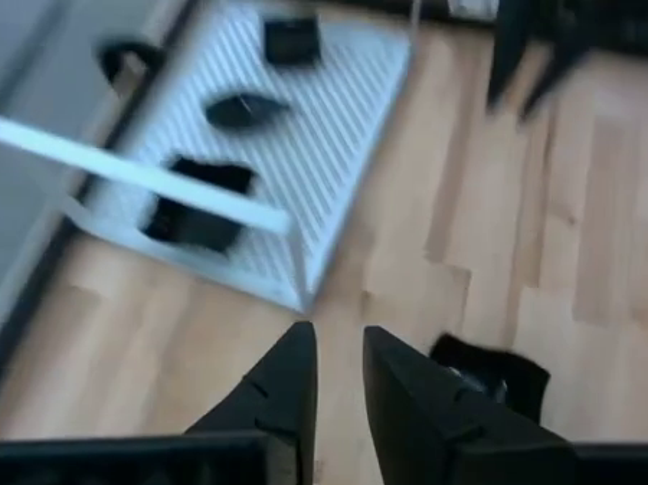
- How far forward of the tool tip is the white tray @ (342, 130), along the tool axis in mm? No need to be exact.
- ~388 mm.
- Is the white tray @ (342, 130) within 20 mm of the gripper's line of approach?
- No.
